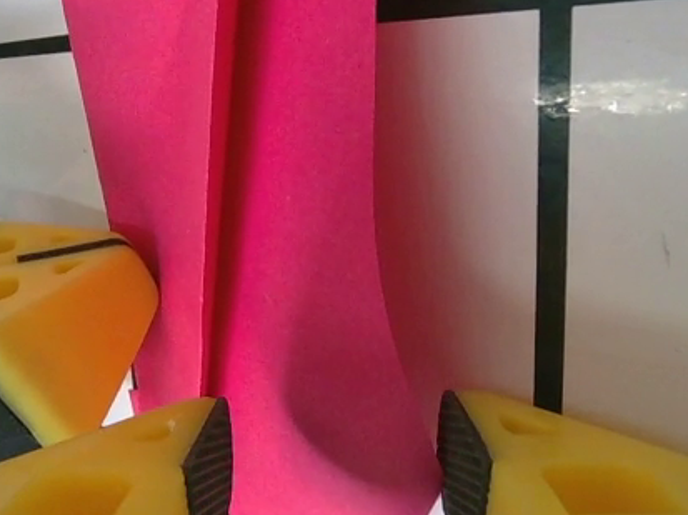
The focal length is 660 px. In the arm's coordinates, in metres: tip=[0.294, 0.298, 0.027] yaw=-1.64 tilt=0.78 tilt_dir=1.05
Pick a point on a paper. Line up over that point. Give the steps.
Paper: at (334, 479)
Where the gripper would land: (379, 402)
Offset right in the picture ≈ -0.010 m
Offset up in the picture ≈ -0.017 m
Picture right, in the arm's axes = (cos(yaw), sin(yaw)) = (cos(-1.64), sin(-1.64)) = (-0.069, -0.998)
Picture up, in the arm's axes = (-sin(yaw), cos(yaw)) = (0.998, -0.069)
Move = offset right × picture right + offset up × picture up = -0.010 × (-0.069, -0.998) + (-0.017) × (0.998, -0.069) = (-0.016, 0.011) m
Target = tip + move = (0.294, 0.298) + (-0.016, 0.011) = (0.278, 0.309) m
Length of the move = √((-0.016)² + 0.011²) = 0.019 m
Lined up before the move (within 0.02 m)? 0.019 < 0.02, so yes
